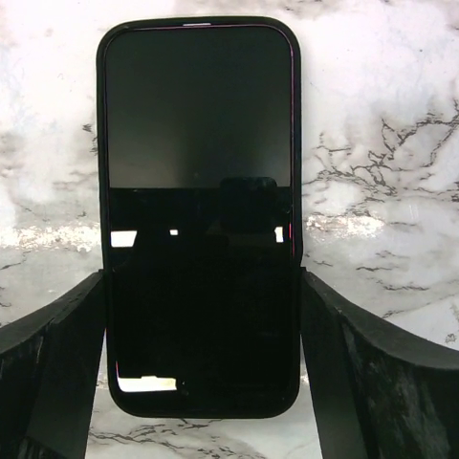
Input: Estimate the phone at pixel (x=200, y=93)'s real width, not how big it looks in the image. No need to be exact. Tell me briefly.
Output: That'd be about 8 cm.
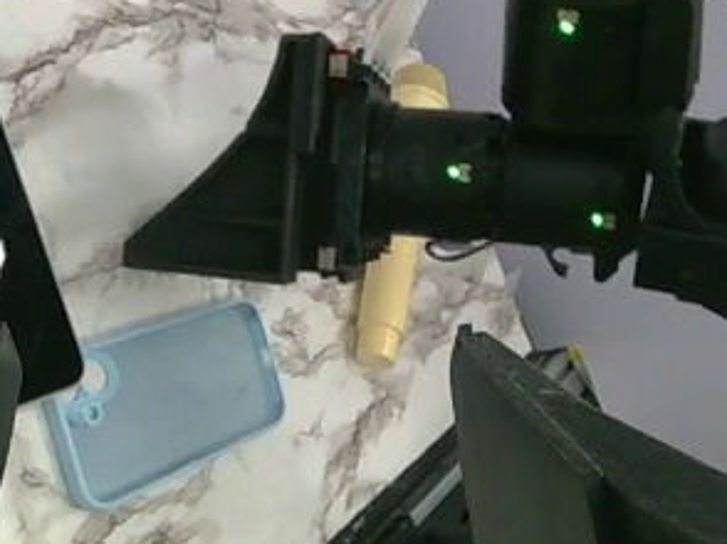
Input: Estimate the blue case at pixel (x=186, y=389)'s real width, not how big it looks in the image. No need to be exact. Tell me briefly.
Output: That'd be about 8 cm.
